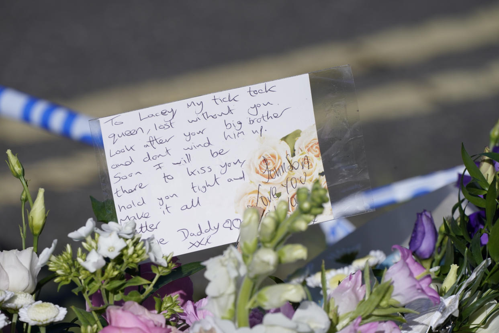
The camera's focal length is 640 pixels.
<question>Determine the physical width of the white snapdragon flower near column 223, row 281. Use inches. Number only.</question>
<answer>1.2</answer>
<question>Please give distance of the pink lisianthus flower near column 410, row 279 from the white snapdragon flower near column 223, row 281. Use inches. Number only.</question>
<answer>3.6</answer>
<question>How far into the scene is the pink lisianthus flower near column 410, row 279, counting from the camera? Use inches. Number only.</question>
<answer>11.6</answer>
